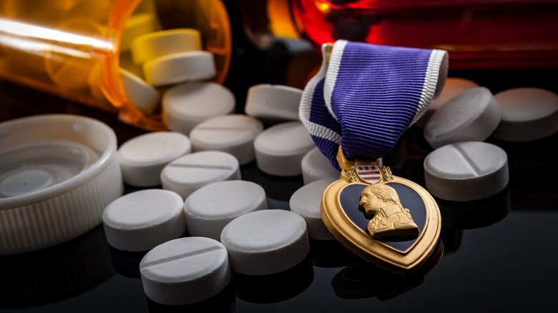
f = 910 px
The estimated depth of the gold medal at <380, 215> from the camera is 12.6cm.
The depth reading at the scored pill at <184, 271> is 12.4cm.
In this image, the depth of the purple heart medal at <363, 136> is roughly 14.2cm.
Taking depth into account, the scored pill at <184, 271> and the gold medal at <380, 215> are 2.8cm apart.
